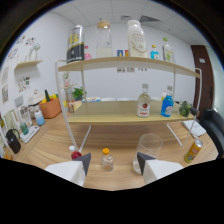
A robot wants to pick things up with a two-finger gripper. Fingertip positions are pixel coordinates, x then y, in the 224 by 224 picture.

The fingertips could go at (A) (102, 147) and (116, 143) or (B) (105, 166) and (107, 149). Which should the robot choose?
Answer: B

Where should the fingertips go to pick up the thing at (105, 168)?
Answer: [[96, 160], [117, 155]]

